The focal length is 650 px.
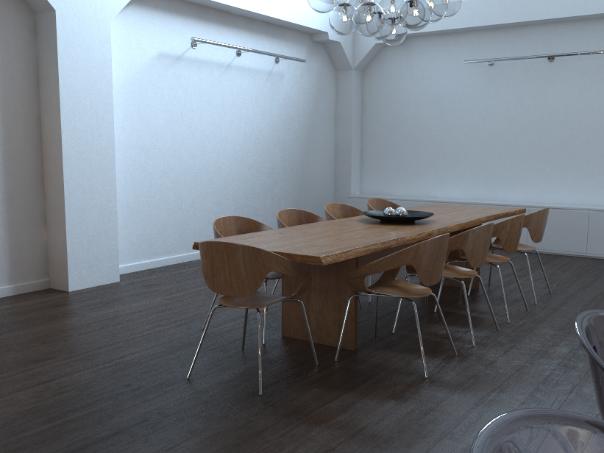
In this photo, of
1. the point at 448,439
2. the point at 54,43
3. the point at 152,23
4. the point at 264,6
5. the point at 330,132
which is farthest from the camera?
the point at 330,132

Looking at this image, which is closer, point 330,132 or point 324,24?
point 324,24

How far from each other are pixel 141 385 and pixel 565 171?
6895 mm

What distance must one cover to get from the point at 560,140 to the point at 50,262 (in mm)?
6525

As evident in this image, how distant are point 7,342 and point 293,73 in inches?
235

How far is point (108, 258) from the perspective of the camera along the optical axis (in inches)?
254

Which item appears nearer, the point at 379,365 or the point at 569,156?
the point at 379,365

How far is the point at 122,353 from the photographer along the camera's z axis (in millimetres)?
4277

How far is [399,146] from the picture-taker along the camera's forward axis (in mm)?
10057

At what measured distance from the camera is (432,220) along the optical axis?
5.51 m

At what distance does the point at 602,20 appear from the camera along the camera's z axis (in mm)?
8310

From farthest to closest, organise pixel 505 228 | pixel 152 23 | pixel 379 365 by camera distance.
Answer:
pixel 152 23 → pixel 505 228 → pixel 379 365

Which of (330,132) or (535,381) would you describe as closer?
(535,381)

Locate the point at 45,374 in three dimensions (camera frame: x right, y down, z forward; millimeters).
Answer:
(-1528, 885, 3862)

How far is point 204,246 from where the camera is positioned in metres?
3.70

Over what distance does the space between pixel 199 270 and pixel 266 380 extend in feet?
11.6

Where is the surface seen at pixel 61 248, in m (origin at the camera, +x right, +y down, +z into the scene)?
(-2.26, 0.21, 6.11)

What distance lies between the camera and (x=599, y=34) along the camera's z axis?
27.4 ft

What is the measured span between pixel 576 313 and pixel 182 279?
12.3 ft

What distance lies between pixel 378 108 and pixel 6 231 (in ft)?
20.0

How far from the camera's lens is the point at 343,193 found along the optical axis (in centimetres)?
1036

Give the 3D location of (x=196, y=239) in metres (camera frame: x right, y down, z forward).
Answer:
(-1.29, 0.16, 7.90)

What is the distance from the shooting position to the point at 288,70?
919cm
